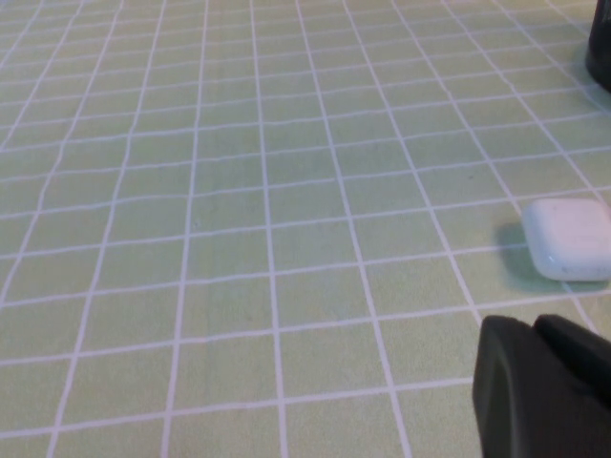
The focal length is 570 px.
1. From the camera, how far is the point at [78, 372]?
27.0 cm
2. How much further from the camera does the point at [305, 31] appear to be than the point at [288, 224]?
21.3 cm
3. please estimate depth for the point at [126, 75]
50.1 cm
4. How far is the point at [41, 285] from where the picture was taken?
31.5 cm
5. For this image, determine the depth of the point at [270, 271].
31.1 cm
